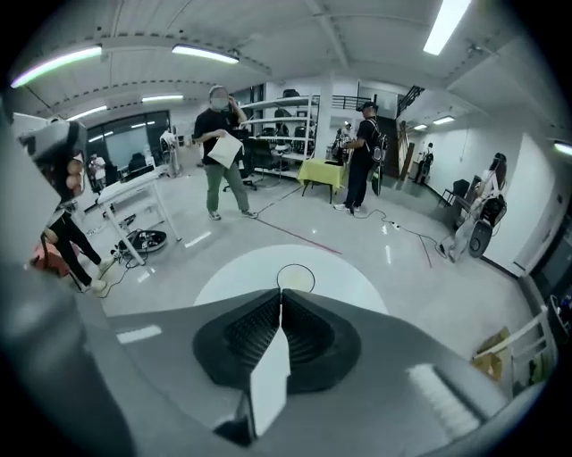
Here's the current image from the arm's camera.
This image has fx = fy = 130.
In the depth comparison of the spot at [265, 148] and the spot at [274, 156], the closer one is the spot at [265, 148].
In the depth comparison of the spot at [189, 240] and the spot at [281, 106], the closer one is the spot at [189, 240].
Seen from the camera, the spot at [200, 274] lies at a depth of 112 centimetres.
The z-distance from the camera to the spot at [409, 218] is 220 centimetres.
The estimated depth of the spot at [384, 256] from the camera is 141 centimetres.
